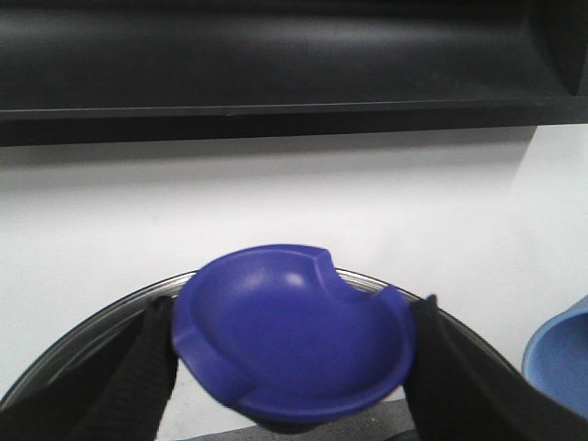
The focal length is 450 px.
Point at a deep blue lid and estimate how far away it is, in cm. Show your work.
Position in the image: (287, 344)
Edges: (173, 334), (414, 334)
Size in pixels = 414 − 173 = 241 px
Real size ≈ 5.4 cm
Distance from the camera = focal length × real size ÷ size in pixels = 450 × 5.4 ÷ 241 = 10.1 cm
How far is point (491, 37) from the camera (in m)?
0.38
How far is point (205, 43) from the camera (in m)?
0.32
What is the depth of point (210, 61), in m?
0.32
